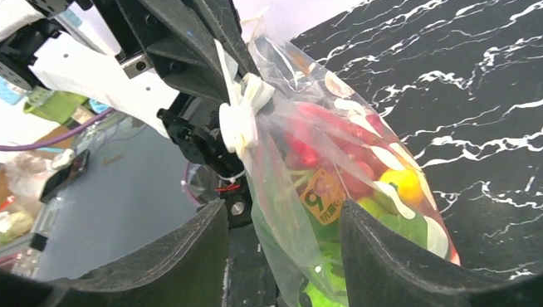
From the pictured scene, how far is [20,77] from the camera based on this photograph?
1.515ft

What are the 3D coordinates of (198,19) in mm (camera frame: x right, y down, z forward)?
(-34, -63, 171)

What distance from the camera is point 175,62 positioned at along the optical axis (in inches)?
8.40

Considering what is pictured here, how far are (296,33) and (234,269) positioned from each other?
18.66 inches

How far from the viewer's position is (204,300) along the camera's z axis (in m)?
0.105

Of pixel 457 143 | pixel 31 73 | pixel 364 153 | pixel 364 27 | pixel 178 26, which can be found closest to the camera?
pixel 178 26

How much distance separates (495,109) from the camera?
0.377 m

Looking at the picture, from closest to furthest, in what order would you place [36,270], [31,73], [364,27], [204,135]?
1. [204,135]
2. [31,73]
3. [364,27]
4. [36,270]

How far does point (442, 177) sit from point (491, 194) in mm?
48

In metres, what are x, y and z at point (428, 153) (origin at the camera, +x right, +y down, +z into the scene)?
(0.172, 0.000, 0.388)

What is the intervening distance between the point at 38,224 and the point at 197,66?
0.758 m

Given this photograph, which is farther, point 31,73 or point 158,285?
point 31,73

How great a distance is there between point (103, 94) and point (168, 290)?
435 millimetres

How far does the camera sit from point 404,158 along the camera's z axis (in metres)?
0.222

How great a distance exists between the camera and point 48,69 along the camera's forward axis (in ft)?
1.499

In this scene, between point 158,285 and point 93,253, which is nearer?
point 158,285

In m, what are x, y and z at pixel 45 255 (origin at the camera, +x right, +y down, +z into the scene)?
(-0.425, 0.192, 0.686)

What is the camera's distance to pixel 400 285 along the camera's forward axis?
6.7 centimetres

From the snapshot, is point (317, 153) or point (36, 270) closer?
point (317, 153)

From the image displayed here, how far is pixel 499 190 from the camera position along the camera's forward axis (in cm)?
32.6

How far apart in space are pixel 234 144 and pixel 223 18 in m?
0.078

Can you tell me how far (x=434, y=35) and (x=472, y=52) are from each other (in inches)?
2.74

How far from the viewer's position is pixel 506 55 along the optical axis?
410 mm
